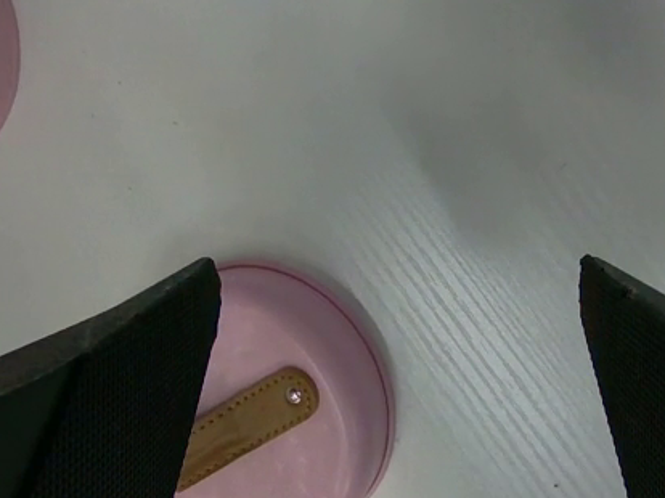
What depth does the camera see the tan-brown handle at? Answer in m. Answer in JSON.

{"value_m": 0.218}

Is it a move to the right to line the TCP up with the tan-brown handle? Answer in JSON.

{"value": false}

